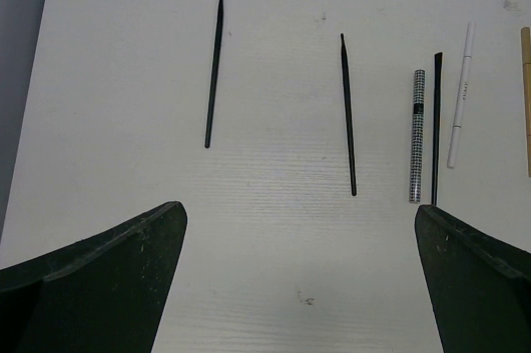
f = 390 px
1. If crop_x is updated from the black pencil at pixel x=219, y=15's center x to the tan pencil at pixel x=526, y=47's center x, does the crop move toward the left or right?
right
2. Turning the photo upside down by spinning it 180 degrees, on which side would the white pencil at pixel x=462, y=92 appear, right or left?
left
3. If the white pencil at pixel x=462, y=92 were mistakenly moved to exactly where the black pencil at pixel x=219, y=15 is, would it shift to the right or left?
left
